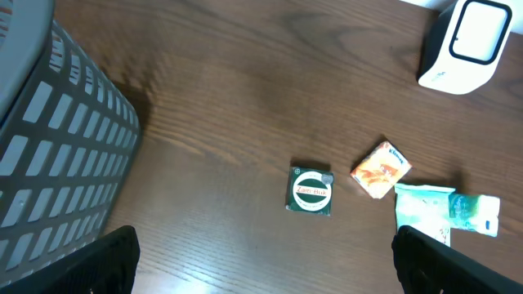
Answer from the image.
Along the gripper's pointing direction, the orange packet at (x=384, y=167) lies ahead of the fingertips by 27 centimetres.
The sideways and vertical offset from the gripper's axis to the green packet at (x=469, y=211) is 28 centimetres right and 16 centimetres down.
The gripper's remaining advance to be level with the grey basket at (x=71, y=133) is 13 centimetres.
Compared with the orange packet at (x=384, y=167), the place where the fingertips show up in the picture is lower.
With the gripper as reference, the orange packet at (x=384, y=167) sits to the right.
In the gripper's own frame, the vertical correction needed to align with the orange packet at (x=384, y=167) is 13 centimetres down.
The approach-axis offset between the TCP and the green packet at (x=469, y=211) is 21 centimetres.
